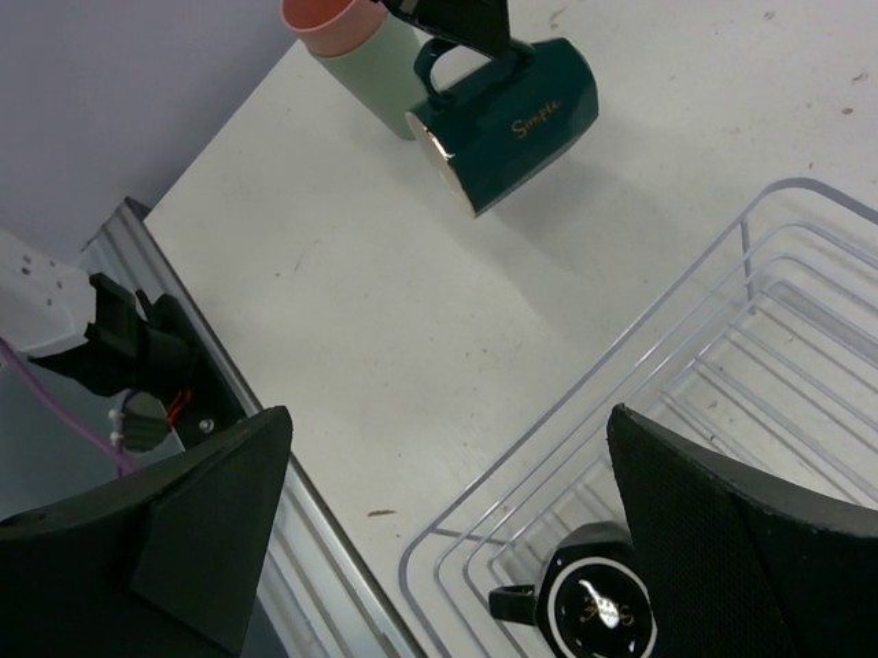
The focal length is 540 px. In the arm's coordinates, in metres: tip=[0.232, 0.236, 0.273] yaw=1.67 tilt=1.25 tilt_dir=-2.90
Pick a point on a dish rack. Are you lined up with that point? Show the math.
Dish rack: at (751, 357)
Going straight down, the gripper lands at: (603, 479)
Gap right in the image ≈ 0.105 m
Gap up in the image ≈ 0.075 m
Image right, in the arm's axes = (cos(yaw), sin(yaw)) = (cos(1.67), sin(1.67)) = (-0.099, 0.995)
Image up, in the arm's axes = (-sin(yaw), cos(yaw)) = (-0.995, -0.099)
Move = gap right × image right + gap up × image up = 0.105 × (-0.099, 0.995) + 0.075 × (-0.995, -0.099) = (-0.085, 0.097) m
Goal = tip + move = (0.232, 0.236) + (-0.085, 0.097) = (0.147, 0.333) m
Distance to move = √((-0.085)² + 0.097²) = 0.129 m
Lined up (within 0.02 m)? 0.129 ≥ 0.02, so no
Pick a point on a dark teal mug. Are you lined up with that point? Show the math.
Dark teal mug: at (504, 122)
Going straight down, the gripper lands at: (603, 479)
Gap right in the image ≈ -0.016 m
Gap up in the image ≈ 0.197 m
Image right, in the arm's axes = (cos(yaw), sin(yaw)) = (cos(1.67), sin(1.67)) = (-0.099, 0.995)
Image up, in the arm's axes = (-sin(yaw), cos(yaw)) = (-0.995, -0.099)
Move = gap right × image right + gap up × image up = -0.016 × (-0.099, 0.995) + 0.197 × (-0.995, -0.099) = (-0.194, -0.035) m
Goal = tip + move = (0.232, 0.236) + (-0.194, -0.035) = (0.038, 0.201) m
Distance to move = √((-0.194)² + (-0.035)²) = 0.197 m
Lined up (within 0.02 m)? 0.197 ≥ 0.02, so no
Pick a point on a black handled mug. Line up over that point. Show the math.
Black handled mug: at (586, 603)
Going straight down, the gripper lands at: (603, 479)
Gap right in the image ≈ 0.009 m (as if seen from straight overhead; perspective puts the point's pixel left of the landing spot)
Gap up in the image ≈ -0.064 m
Image right, in the arm's axes = (cos(yaw), sin(yaw)) = (cos(1.67), sin(1.67)) = (-0.099, 0.995)
Image up, in the arm's axes = (-sin(yaw), cos(yaw)) = (-0.995, -0.099)
Move = gap right × image right + gap up × image up = 0.009 × (-0.099, 0.995) + (-0.064) × (-0.995, -0.099) = (0.063, 0.015) m
Goal = tip + move = (0.232, 0.236) + (0.063, 0.015) = (0.295, 0.251) m
Distance to move = √(0.063² + 0.015²) = 0.065 m
Already lined up (within 0.02 m)? 0.065 ≥ 0.02, so no
